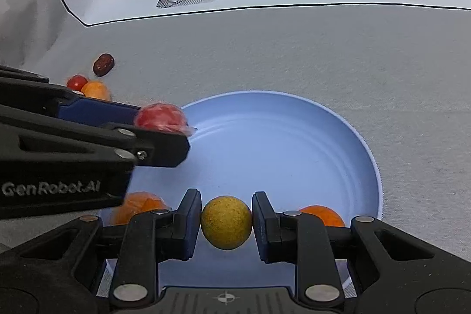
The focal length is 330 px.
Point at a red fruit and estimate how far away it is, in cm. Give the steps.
Location: (168, 118)
Edge pixels: (137, 114), (186, 119)
Apparent size = √((186 − 137)² + (119 − 114)²) = 49 px
Physical size ≈ 2.9 cm
Depth = focal length × physical size ÷ apparent size = 330 × 2.9 ÷ 49 = 19.5 cm
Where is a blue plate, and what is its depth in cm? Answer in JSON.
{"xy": [282, 145], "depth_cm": 26.3}
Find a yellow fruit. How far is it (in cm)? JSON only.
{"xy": [226, 216], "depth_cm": 13.3}
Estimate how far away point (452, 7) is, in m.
0.37
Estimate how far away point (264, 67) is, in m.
0.36
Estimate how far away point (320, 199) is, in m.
0.22
